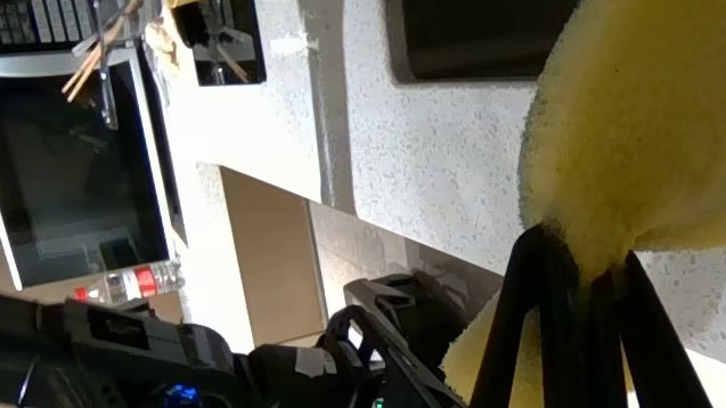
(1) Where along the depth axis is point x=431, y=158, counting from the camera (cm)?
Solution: The camera is separated from point x=431, y=158 by 43.9cm.
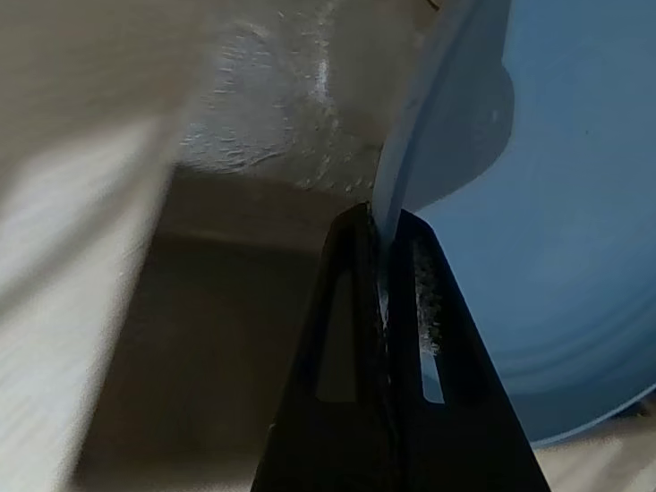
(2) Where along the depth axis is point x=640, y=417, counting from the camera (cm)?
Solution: The camera is separated from point x=640, y=417 by 47.2cm.
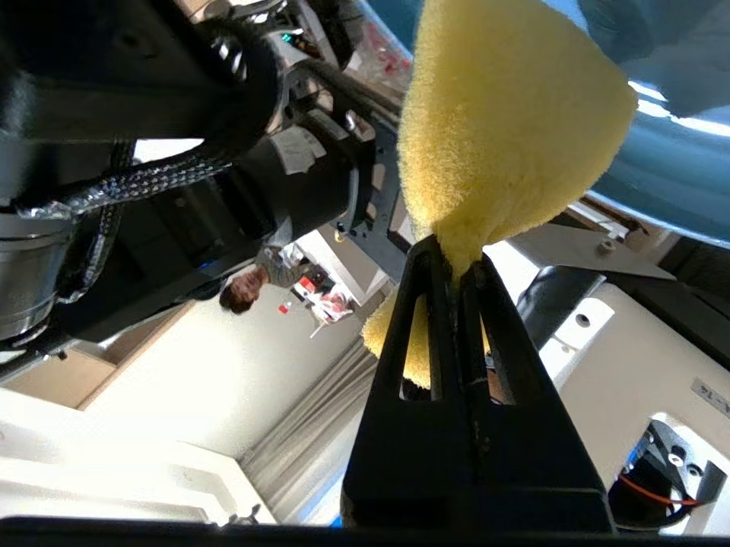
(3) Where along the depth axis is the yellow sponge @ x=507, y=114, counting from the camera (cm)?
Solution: The camera is separated from the yellow sponge @ x=507, y=114 by 11.0cm.
